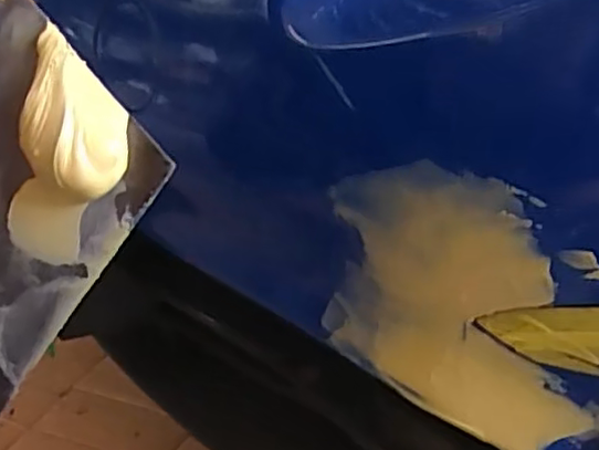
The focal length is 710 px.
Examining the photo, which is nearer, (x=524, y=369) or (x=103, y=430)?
(x=524, y=369)

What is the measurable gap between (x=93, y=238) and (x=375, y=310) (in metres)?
0.113

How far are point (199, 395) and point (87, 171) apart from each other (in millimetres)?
301

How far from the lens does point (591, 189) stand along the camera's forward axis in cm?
26.3

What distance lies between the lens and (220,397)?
469mm

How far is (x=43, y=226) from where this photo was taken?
0.235m

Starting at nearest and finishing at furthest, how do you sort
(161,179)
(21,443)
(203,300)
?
1. (161,179)
2. (203,300)
3. (21,443)

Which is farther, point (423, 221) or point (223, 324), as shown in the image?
point (223, 324)

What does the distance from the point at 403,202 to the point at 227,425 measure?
0.275 m

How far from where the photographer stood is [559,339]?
242 mm

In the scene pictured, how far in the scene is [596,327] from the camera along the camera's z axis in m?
0.232

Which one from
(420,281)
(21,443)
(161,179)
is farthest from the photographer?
(21,443)

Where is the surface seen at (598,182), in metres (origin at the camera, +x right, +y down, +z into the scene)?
(0.106, -0.015, 0.261)

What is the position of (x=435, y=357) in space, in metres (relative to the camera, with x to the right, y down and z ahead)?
(0.052, 0.051, 0.274)

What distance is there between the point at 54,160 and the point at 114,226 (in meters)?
0.030

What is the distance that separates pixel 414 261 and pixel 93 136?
12.0cm

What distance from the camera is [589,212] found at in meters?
0.268

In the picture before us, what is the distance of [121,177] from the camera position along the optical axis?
0.220m

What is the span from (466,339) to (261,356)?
161 millimetres

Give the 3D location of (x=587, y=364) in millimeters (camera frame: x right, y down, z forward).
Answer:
(97, 47, 242)

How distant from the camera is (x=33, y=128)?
21.4cm

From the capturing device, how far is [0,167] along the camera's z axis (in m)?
0.241

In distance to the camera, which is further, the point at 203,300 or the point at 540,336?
the point at 203,300
